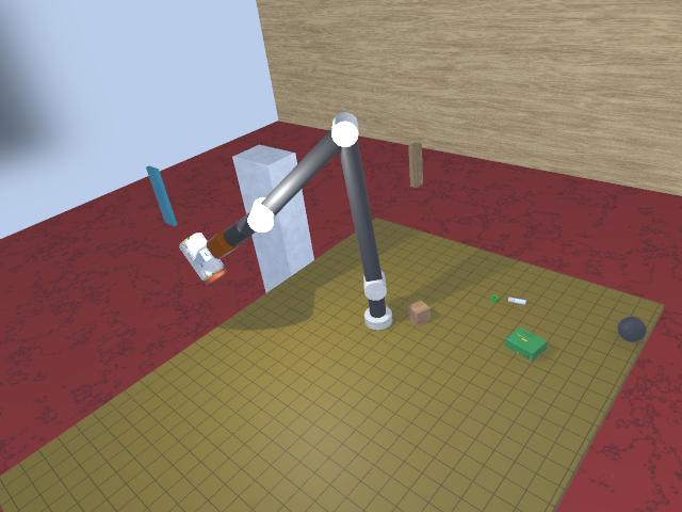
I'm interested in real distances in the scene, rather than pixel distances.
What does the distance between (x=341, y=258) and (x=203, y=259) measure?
63.1 centimetres

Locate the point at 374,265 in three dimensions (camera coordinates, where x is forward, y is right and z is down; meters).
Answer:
(1.379, 0.092, 0.025)

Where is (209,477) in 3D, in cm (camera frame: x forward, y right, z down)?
(113.7, -29.6, 49.7)

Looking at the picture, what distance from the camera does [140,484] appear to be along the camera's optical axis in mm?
1142

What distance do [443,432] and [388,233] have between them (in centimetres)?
92.7

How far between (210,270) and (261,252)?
1.43 m

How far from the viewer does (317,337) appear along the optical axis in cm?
148.8

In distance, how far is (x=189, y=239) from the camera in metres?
1.36

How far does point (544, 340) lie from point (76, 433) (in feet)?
4.04

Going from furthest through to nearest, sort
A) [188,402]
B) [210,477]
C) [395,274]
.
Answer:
[395,274]
[188,402]
[210,477]

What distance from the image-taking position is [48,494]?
3.771 feet

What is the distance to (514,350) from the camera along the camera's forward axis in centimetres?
134.5

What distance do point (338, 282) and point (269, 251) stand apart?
42.97 inches

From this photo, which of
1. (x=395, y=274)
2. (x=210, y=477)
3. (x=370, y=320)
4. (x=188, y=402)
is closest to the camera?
(x=210, y=477)

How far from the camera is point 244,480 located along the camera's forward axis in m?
1.12

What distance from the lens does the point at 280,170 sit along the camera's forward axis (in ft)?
7.96

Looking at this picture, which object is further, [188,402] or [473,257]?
[473,257]

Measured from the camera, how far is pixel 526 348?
1.31m

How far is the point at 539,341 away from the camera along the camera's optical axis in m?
1.33

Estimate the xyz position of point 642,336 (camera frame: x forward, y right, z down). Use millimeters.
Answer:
(1290, 768, 205)

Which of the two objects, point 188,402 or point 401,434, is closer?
point 401,434

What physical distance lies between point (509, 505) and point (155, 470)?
782 mm

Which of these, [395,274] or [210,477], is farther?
[395,274]
